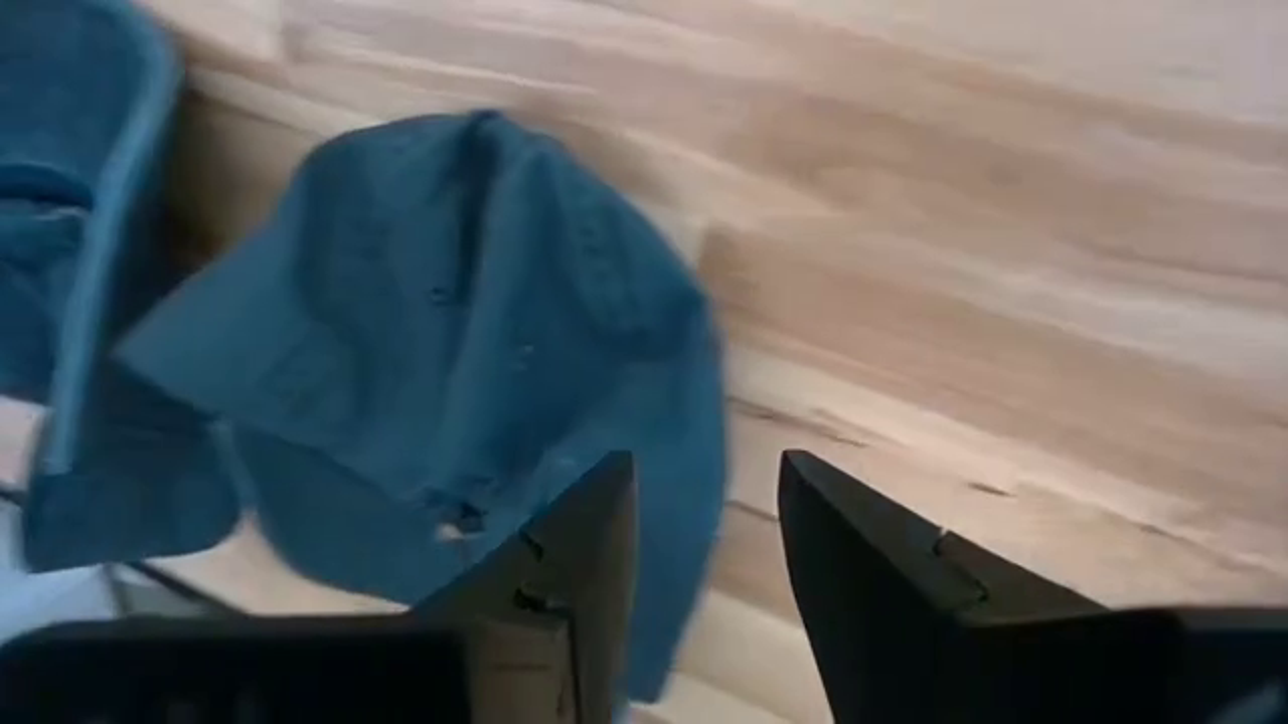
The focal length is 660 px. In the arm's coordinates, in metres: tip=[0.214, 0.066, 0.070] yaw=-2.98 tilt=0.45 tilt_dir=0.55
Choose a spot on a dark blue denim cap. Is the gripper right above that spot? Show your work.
Dark blue denim cap: pixel (449, 338)
Spot straight below the gripper: (822, 301)
Gap right in the image ~ -0.105 m
Gap up in the image ~ -0.020 m
Image right, in the arm's axes = (cos(yaw), sin(yaw)) = (cos(-2.98), sin(-2.98)) = (-0.987, -0.161)
Image up, in the arm's axes = (-sin(yaw), cos(yaw)) = (0.161, -0.987)
Move = gap right * image right + gap up * image up = -0.105 * (-0.987, -0.161) + (-0.020) * (0.161, -0.987) = (0.100, 0.037) m
Goal = tip + move = (0.214, 0.066) + (0.100, 0.037) = (0.314, 0.103) m
Length of the move = sqrt(0.100**2 + 0.037**2) = 0.107 m
Lined up (within 0.02 m)? 0.107 >= 0.02, so no
